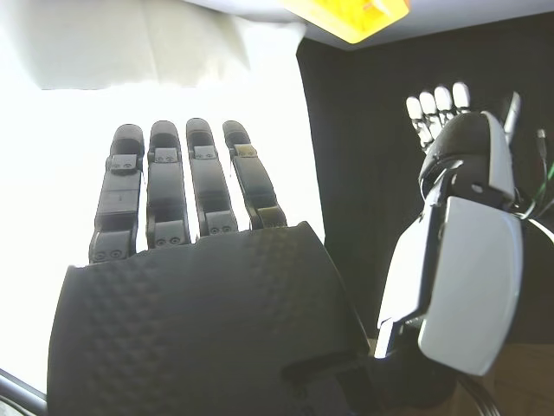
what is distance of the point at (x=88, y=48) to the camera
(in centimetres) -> around 35.4 cm
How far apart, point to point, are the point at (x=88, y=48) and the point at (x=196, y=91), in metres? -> around 0.170 m
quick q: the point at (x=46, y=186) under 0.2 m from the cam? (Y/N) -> N
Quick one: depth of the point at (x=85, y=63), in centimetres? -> around 35.4 cm
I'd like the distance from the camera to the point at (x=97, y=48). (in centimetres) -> around 36.2 cm
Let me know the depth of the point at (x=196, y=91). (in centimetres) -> around 48.2 cm
